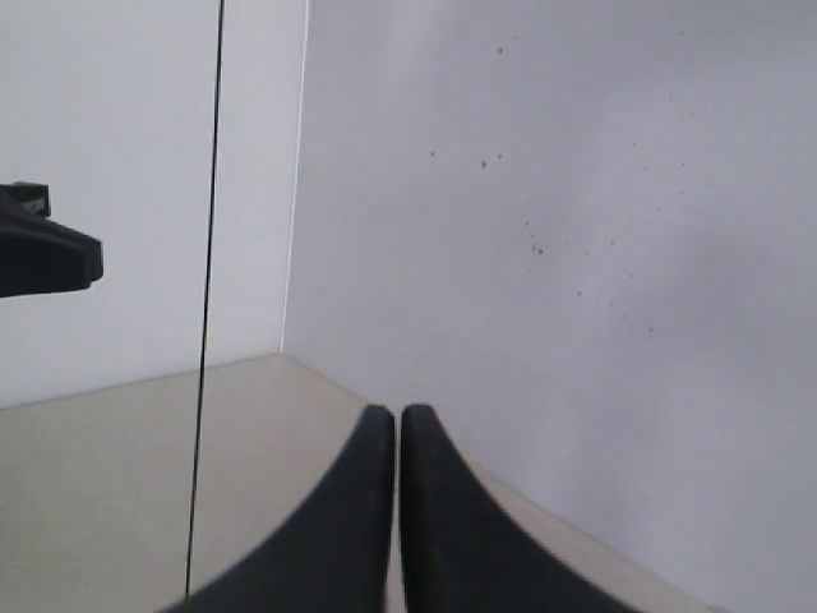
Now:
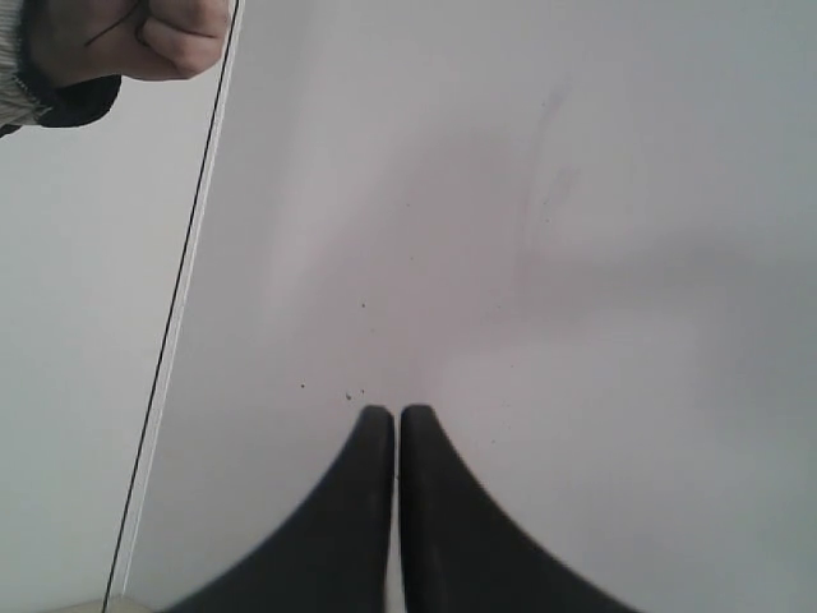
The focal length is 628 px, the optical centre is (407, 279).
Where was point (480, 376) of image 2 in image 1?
[644, 125]
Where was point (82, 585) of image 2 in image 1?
[245, 342]
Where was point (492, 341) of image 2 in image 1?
[662, 79]
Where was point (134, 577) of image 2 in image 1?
[290, 336]
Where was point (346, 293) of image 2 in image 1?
[476, 34]
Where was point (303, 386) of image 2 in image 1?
[431, 150]
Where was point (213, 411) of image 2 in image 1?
[342, 182]
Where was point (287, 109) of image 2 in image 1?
out of view
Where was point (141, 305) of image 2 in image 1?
[254, 69]
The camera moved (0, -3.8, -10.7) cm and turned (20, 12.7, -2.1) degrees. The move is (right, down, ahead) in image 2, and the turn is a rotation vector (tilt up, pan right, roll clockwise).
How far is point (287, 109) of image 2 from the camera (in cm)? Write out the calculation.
Match in image 1: out of view, so can't triangulate
Depth by eye ≈ 113.5 cm
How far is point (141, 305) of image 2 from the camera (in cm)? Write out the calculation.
Match in image 1: (254, 69)
Lens distortion: small
Without the rotation = (254, 69) rotated by (-20, -12.7, 2.1) degrees = (112, 281)
Shift in x = 112 - 141 = -29 px
Pixels from centre = 112 - 407 = -295 px
Depth = (focal length · move right - pixels from centre · move ahead) / shift = (628 · 0 - (-295) · (-10.7)) / (-29) = (0 - 3156.5) / (-29) = -3156.5 / (-29) = 108.8 cm
